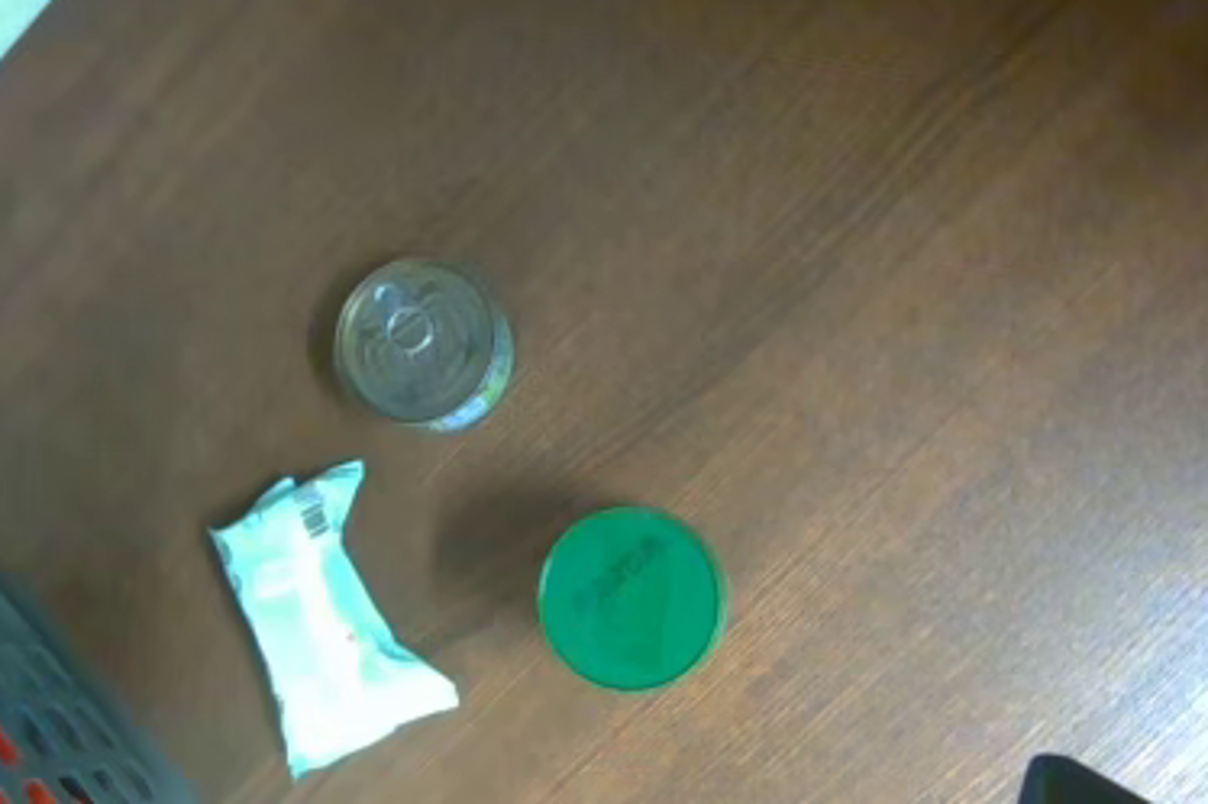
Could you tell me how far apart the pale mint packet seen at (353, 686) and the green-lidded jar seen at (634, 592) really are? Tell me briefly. ~0.145m
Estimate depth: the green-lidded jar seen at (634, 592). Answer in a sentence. I'd estimate 0.375m.
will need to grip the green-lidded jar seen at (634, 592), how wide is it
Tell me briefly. Looks like 0.065m.
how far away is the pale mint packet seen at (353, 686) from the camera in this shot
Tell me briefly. Roughly 0.452m from the viewpoint.
